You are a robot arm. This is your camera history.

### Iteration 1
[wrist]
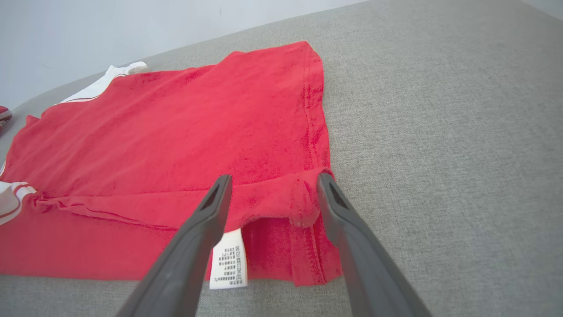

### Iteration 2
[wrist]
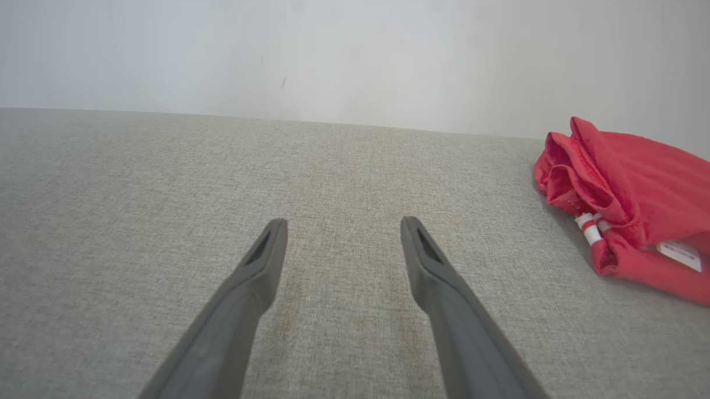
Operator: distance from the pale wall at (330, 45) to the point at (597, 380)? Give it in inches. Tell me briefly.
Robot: Around 18.4 inches.
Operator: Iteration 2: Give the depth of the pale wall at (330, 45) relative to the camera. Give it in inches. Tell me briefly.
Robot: I'd estimate 17.1 inches.
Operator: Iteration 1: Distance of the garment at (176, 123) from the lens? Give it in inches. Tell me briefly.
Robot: Estimated at 8.6 inches.
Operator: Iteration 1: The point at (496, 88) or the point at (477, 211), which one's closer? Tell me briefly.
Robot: The point at (477, 211) is the nearer one.
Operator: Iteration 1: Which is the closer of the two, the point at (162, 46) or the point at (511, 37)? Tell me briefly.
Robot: It's the point at (511, 37).
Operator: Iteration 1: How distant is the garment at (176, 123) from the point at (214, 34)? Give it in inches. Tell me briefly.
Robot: I'd say 17.3 inches.
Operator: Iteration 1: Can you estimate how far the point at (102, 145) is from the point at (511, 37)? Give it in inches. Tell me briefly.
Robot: Close to 17.6 inches.
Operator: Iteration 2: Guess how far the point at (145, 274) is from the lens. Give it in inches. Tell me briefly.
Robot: Close to 5.4 inches.
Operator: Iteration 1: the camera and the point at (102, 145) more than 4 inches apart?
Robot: Yes
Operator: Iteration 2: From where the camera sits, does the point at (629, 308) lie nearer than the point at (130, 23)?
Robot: Yes
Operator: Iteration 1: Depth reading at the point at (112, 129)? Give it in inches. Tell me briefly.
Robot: That's 9.4 inches.
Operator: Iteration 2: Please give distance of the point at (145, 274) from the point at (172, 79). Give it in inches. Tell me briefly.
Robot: Roughly 18.4 inches.
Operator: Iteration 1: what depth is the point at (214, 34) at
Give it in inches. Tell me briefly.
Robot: 21.6 inches.
